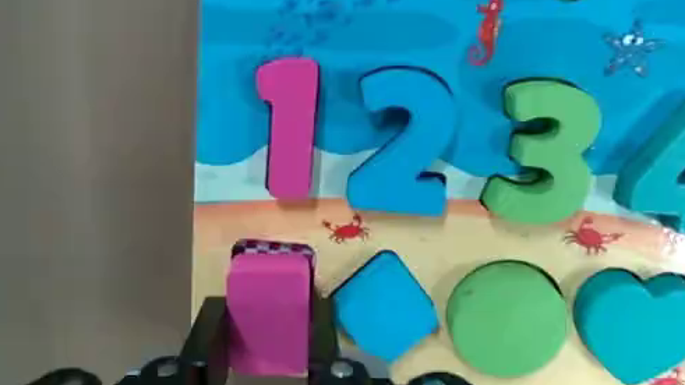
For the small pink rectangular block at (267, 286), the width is 2.1 cm.
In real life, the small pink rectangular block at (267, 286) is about 3.4 cm long.
